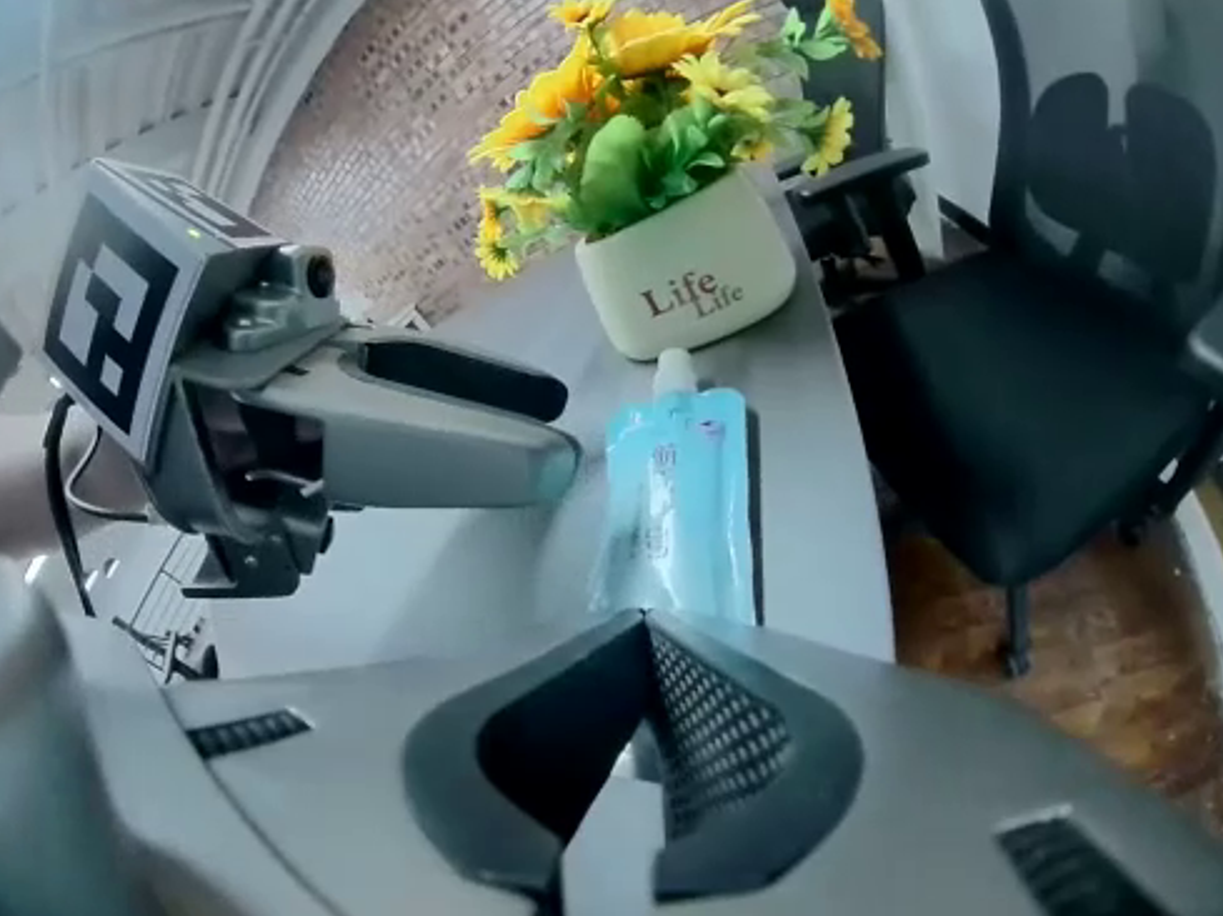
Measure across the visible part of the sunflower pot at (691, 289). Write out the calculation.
Real size ≈ 11.2 cm
Edge pixels: (599, 313), (781, 231)
Size in pixels = √((781 − 599)² + (313 − 231)²) = 200 px
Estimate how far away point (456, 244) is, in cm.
205.7
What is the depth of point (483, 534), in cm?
21.4
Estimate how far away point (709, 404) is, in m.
0.159
